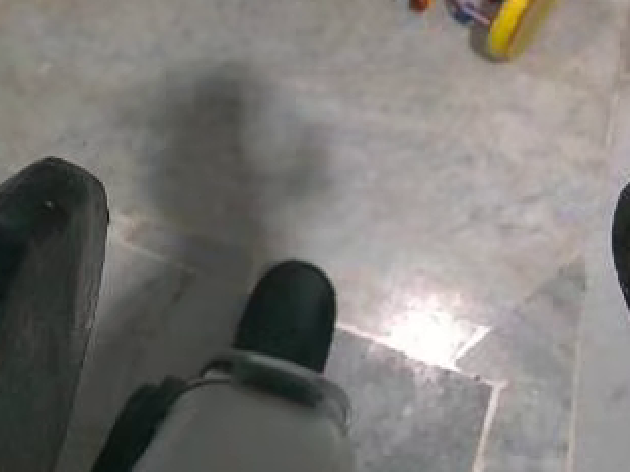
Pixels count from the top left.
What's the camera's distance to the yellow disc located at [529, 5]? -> 22.0 inches
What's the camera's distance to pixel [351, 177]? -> 25.1 inches
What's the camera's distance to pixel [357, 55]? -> 25.2 inches
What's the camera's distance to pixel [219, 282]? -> 25.2 inches
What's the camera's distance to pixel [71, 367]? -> 3.7 inches
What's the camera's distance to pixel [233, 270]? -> 25.2 inches
